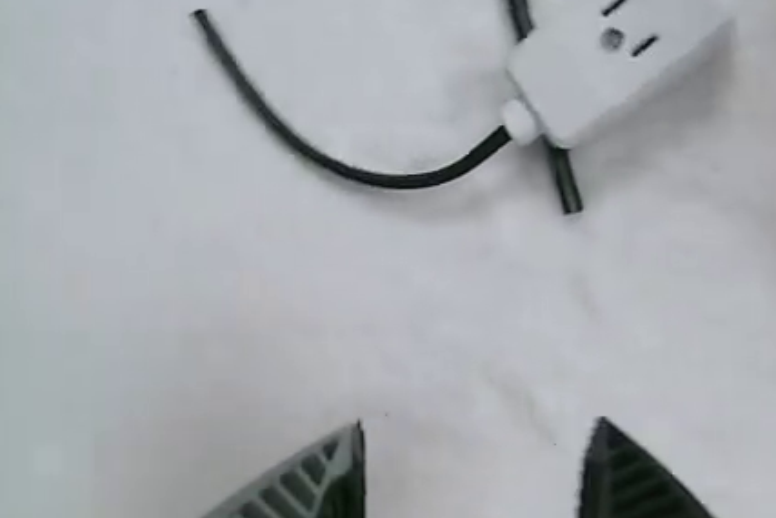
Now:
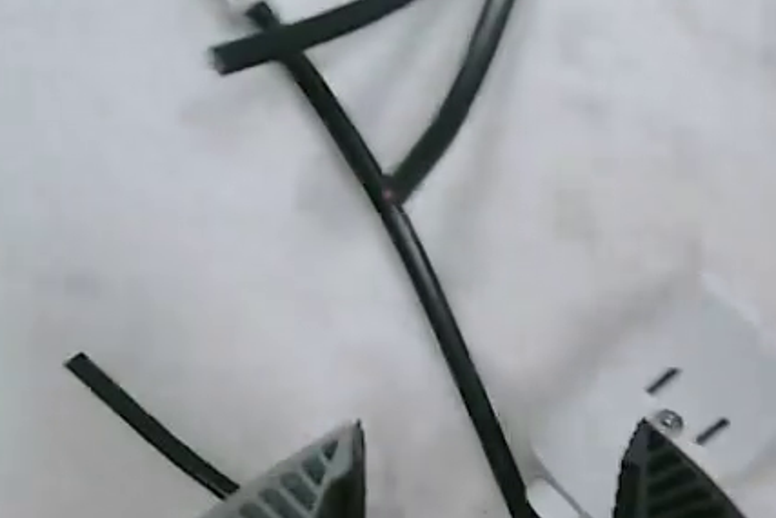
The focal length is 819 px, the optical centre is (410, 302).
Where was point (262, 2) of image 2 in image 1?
out of view
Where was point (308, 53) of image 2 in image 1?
out of view
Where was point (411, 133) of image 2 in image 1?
out of view
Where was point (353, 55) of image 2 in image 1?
out of view
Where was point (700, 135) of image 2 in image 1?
out of view
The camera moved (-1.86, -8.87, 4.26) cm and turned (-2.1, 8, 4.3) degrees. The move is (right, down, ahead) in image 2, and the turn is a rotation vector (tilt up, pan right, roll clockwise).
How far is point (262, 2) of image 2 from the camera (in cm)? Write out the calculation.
Same point in image 1: out of view, so can't triangulate
Depth by eye ~ 16.7 cm
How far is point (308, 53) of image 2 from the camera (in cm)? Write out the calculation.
Same point in image 1: out of view, so can't triangulate
Depth by eye ~ 17.2 cm
